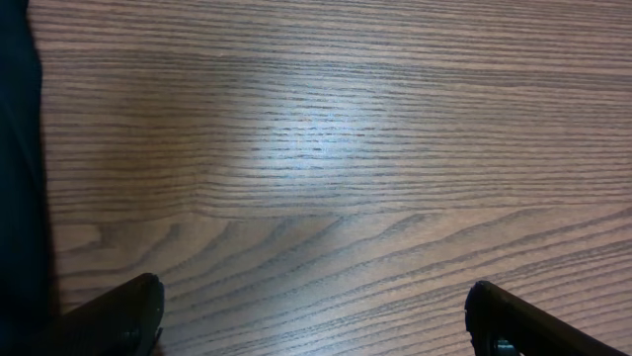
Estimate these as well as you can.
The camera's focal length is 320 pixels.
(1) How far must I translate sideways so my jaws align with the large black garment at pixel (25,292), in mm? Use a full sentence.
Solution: Seen from the wrist camera, the large black garment at pixel (25,292) is offset from the fingertips by 135 mm to the left.
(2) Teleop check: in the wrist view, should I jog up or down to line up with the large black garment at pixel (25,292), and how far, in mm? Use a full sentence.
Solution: Seen from the wrist camera, the large black garment at pixel (25,292) sits off the gripper axis vertically, at 40 mm down.
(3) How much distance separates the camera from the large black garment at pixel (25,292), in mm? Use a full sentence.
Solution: Looking through the camera, the large black garment at pixel (25,292) is about 148 mm away.
